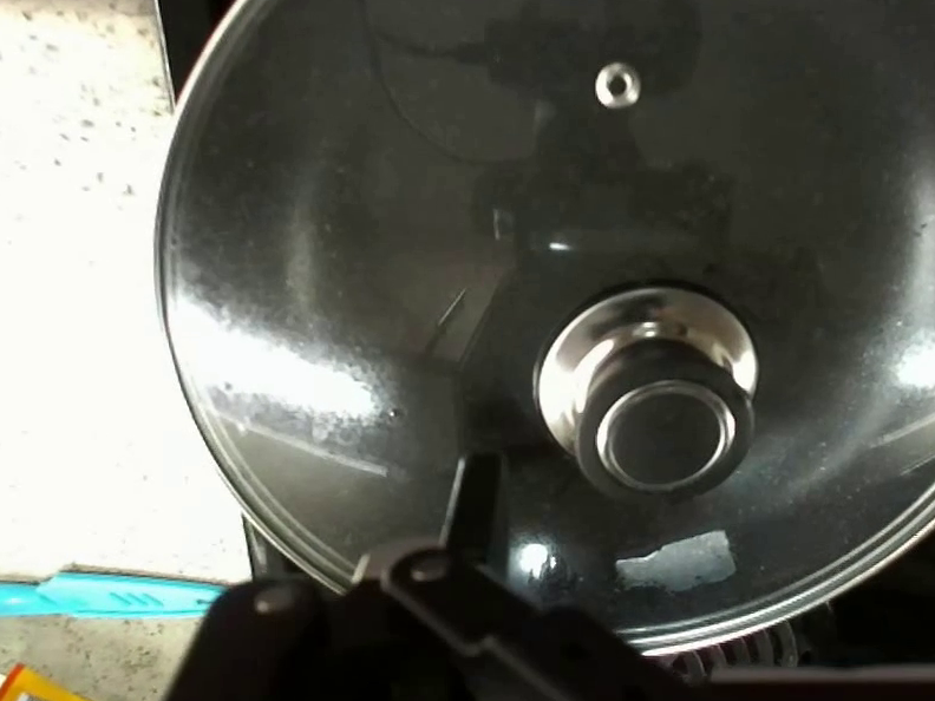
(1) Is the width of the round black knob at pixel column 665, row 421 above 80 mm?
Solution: No.
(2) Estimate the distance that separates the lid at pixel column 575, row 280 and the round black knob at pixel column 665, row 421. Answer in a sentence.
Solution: Between the lid at pixel column 575, row 280 and the round black knob at pixel column 665, row 421, the distance is 0.047 m.
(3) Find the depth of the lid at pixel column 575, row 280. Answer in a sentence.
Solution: Measured from the camera, the lid at pixel column 575, row 280 is 0.231 m away.
